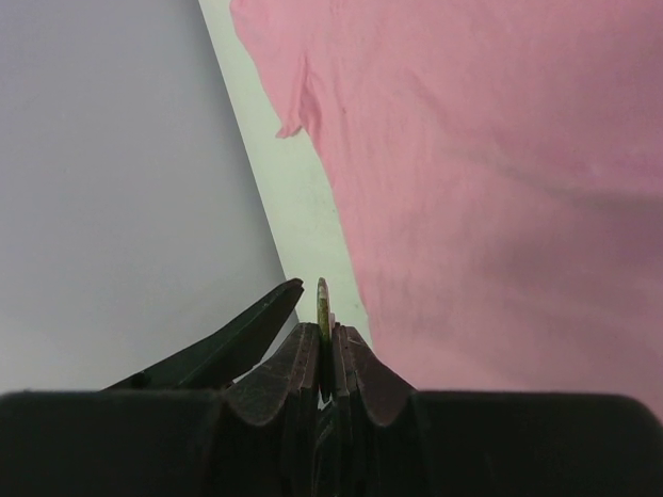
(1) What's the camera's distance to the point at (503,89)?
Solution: 23.9cm.
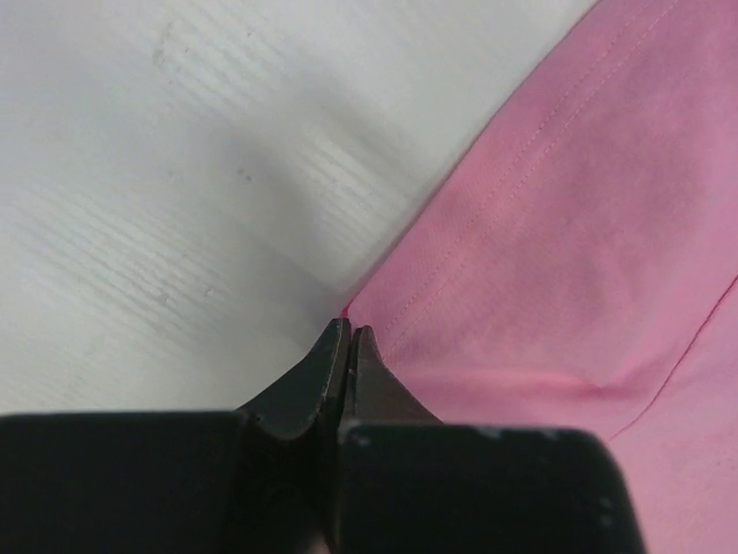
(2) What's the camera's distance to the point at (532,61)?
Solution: 14.2cm.
